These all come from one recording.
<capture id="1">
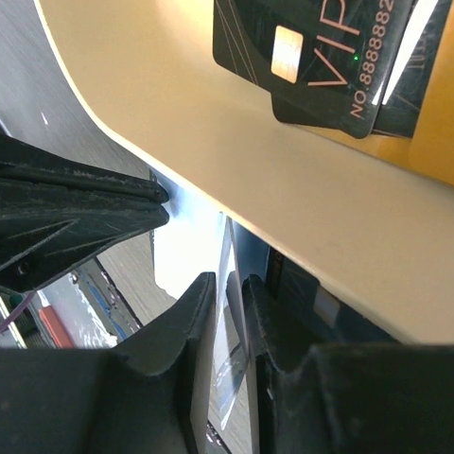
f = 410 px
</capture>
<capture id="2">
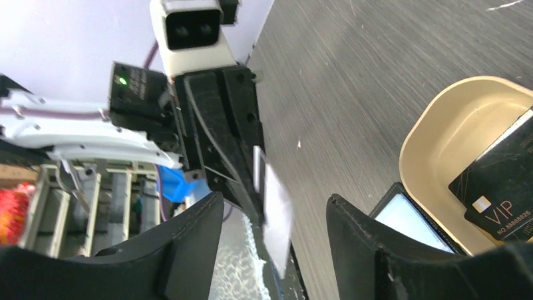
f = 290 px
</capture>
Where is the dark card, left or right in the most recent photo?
right
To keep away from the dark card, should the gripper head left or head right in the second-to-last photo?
left
